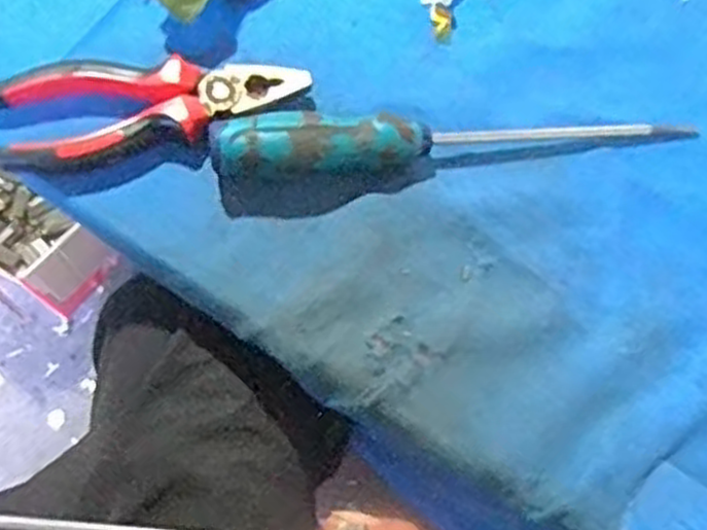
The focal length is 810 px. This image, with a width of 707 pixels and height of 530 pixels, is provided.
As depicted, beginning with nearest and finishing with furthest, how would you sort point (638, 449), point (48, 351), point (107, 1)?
point (638, 449) → point (107, 1) → point (48, 351)

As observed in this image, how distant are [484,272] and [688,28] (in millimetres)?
189

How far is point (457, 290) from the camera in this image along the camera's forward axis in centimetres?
40.0

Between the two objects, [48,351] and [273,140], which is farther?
[48,351]

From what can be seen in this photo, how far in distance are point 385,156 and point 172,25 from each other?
0.142m

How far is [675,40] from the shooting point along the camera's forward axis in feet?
1.499

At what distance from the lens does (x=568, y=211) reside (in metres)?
0.418

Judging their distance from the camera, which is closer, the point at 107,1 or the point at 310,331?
the point at 310,331

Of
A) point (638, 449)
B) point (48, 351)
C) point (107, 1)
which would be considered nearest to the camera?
point (638, 449)

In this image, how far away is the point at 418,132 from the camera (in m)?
0.402

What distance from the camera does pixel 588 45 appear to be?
1.493 ft

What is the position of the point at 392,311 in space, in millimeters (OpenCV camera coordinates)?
(19, 23, 393)

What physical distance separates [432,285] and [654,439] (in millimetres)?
125

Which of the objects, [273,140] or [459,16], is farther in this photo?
[459,16]

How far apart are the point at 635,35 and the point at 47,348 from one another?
81.5 centimetres

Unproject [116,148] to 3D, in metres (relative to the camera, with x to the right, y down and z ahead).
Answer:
(-0.118, -0.058, 0.400)

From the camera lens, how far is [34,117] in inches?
16.34

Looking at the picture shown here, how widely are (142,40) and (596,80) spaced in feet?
0.807

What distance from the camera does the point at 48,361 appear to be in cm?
101.0

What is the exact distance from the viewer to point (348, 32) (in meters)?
0.445

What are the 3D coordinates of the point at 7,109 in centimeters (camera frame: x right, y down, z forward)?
(-17.7, -8.0, 41.1)

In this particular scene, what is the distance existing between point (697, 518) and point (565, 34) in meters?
0.260

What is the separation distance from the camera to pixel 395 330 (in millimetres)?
390
